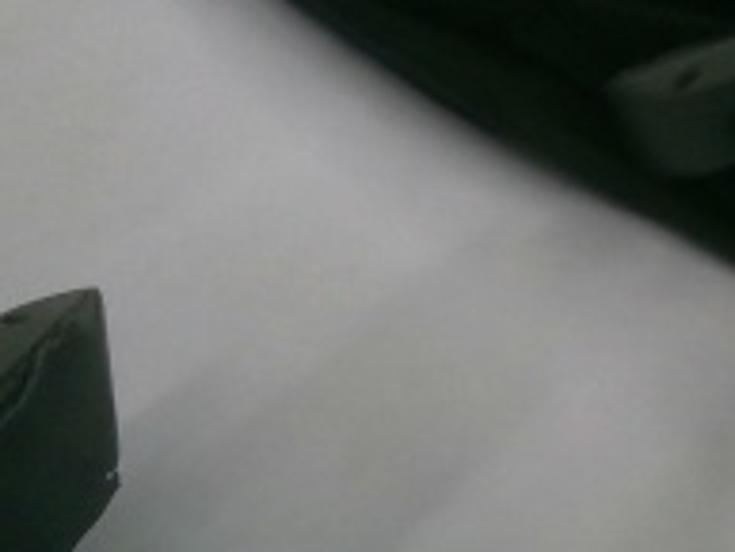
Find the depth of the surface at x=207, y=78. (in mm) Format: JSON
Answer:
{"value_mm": 153}
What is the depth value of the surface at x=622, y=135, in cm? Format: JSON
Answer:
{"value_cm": 16.7}
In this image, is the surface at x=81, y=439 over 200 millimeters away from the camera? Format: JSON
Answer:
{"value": false}
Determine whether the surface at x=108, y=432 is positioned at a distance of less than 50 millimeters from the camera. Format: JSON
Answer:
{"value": false}
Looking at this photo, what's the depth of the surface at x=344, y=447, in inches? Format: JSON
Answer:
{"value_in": 5.1}
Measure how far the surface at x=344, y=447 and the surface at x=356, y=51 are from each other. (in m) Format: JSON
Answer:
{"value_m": 0.080}
